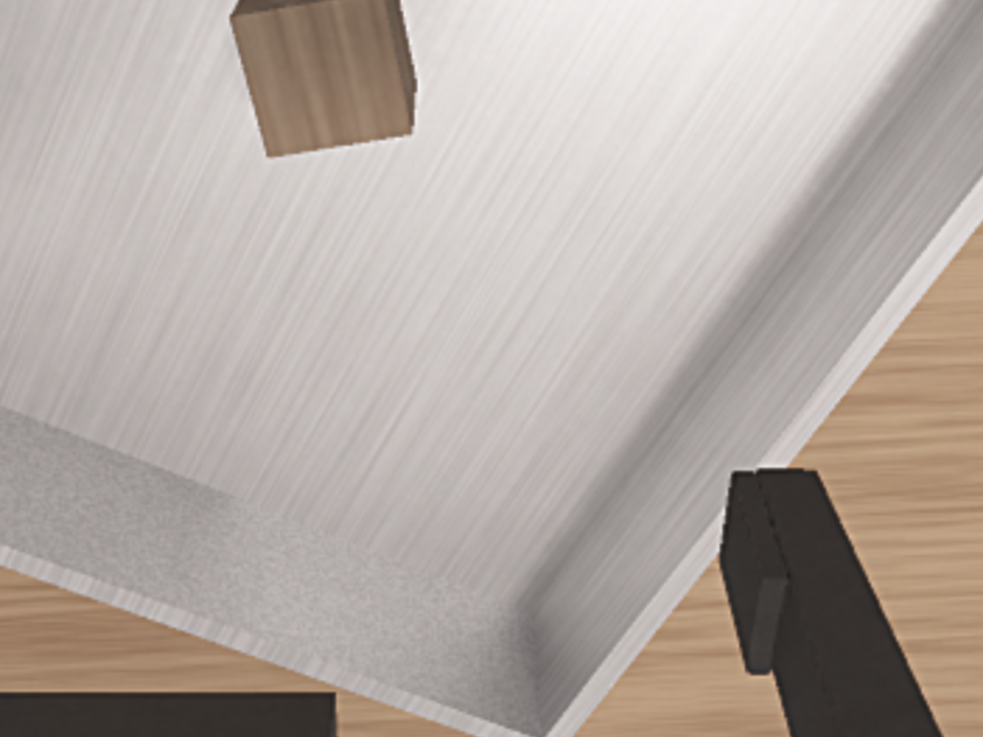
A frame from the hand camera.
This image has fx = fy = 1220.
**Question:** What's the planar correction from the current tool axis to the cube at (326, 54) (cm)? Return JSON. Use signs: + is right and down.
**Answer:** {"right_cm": -1.4, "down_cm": -0.1}

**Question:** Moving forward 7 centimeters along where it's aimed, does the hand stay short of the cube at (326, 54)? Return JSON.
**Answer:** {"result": true}

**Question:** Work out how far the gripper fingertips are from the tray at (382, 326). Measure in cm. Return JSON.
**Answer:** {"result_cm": 16.0}

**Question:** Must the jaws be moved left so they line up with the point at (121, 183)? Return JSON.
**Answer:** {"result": true}

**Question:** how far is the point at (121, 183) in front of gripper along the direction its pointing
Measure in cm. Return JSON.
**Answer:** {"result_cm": 14.3}

